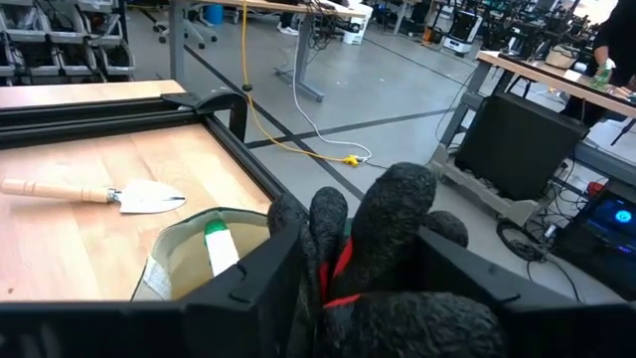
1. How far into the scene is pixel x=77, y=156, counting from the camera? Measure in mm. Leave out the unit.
415
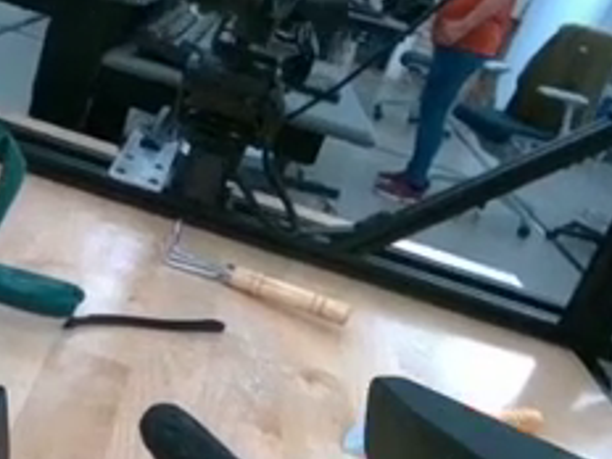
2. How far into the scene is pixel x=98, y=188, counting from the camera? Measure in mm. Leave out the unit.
737
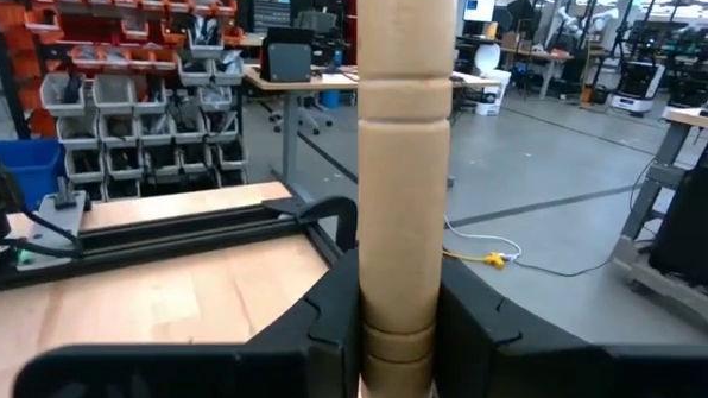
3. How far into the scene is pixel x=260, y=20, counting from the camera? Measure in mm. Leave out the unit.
4378
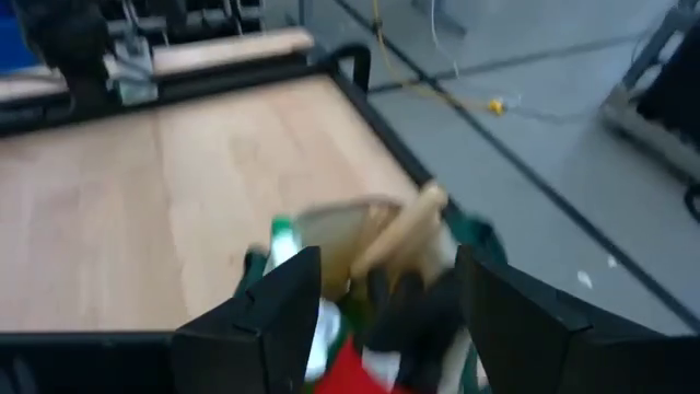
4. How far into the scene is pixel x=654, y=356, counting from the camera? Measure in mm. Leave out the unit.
43
